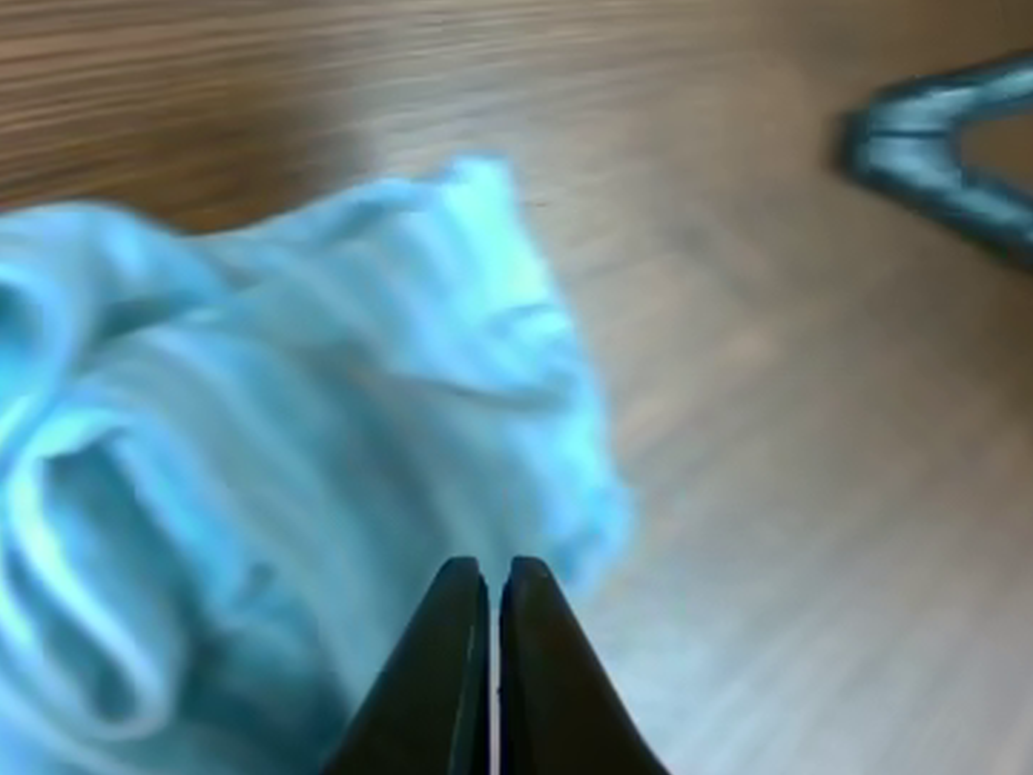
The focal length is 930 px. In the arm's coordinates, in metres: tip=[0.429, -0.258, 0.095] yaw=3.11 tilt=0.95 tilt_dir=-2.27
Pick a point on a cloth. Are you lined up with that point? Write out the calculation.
Cloth: pixel (58, 566)
Going straight down, the gripper lands at: (225, 566)
Error right in the image ≈ -0.024 m
Error up in the image ≈ 0.000 m
Image right, in the arm's axes = (cos(yaw), sin(yaw)) = (cos(3.11), sin(3.11)) = (-1.000, 0.032)
Image up, in the arm's axes = (-sin(yaw), cos(yaw)) = (-0.032, -1.000)
Move = error right * image right + error up * image up = -0.024 * (-1.000, 0.032) + 0.000 * (-0.032, -1.000) = (0.024, -0.001) m
New position = tip + move = (0.429, -0.258) + (0.024, -0.001) = (0.453, -0.259) m
Length of the move = sqrt(0.024^2 + (-0.001)^2) = 0.024 m
Lined up (within 0.02 m)? 0.024 >= 0.02, so no
